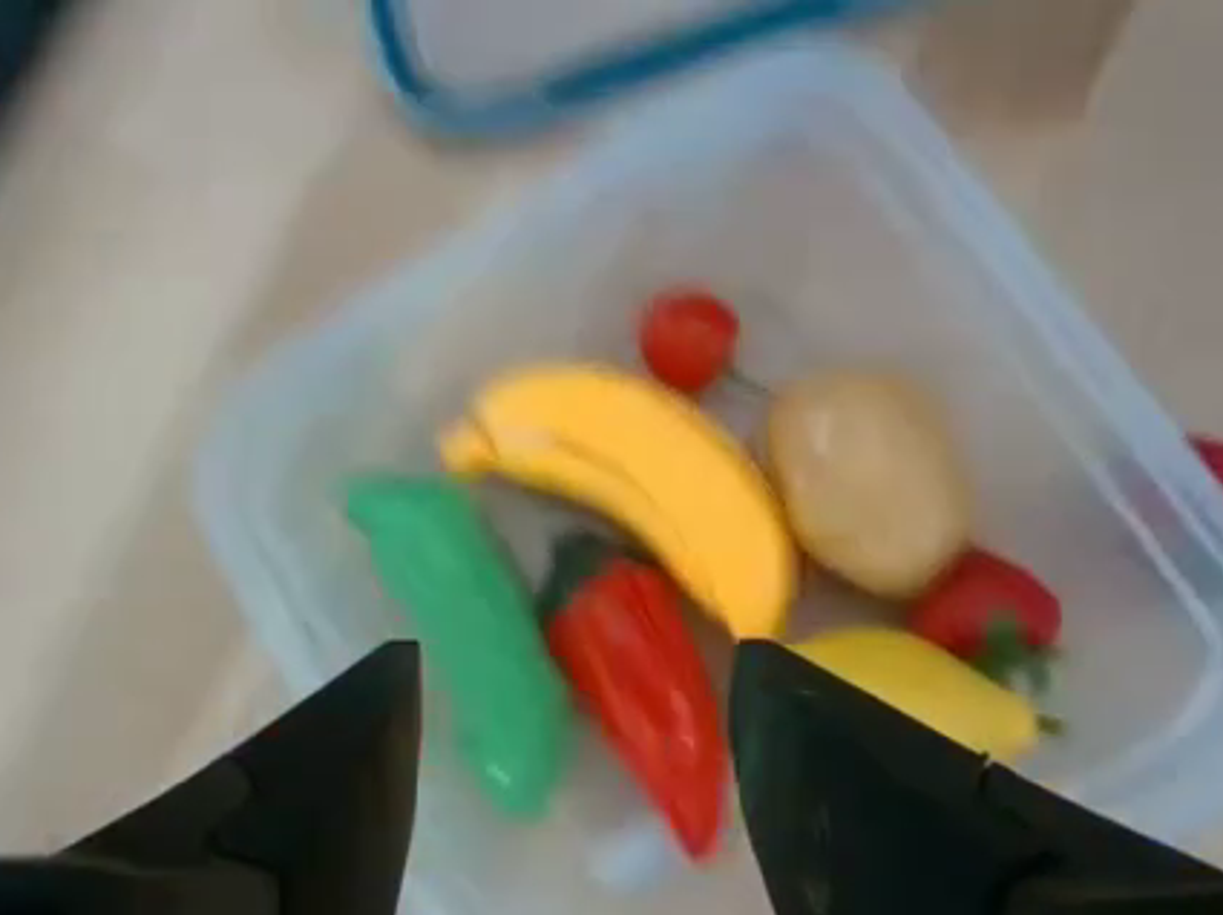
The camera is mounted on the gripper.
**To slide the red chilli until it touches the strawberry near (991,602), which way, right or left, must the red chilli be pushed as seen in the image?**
right

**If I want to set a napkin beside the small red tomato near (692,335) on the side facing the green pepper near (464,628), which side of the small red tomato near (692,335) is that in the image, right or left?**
left

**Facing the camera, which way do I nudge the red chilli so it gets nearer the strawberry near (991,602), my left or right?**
left

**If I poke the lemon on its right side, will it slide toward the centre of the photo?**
yes

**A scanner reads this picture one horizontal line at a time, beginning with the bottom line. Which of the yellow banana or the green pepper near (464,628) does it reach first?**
the green pepper

